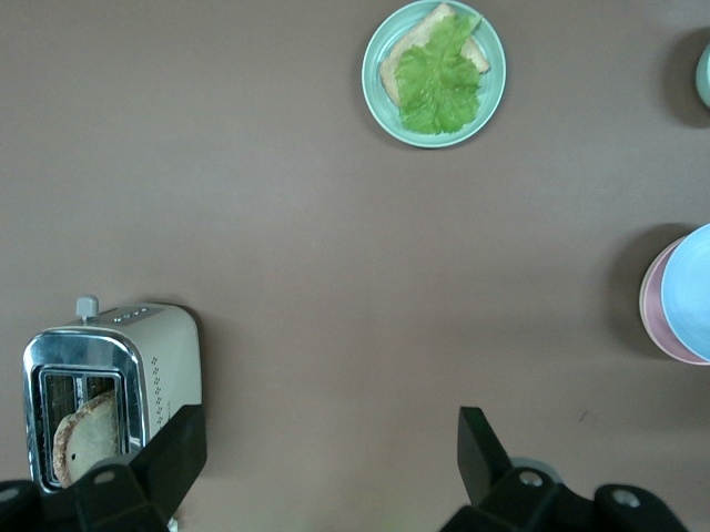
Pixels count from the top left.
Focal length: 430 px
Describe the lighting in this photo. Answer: Soft and fairly even, with gentle shadows.
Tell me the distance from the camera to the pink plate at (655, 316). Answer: The camera is 23.3 inches from the pink plate at (655, 316).
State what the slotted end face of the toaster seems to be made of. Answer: It seems to be made of shiny, chrome-like metal.
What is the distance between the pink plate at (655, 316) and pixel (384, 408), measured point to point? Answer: roughly 16.0 inches
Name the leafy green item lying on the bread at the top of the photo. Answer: A lettuce leaf.
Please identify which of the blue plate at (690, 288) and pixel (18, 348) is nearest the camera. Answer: The blue plate at (690, 288).
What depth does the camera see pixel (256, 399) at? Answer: It's about 26.6 inches away.
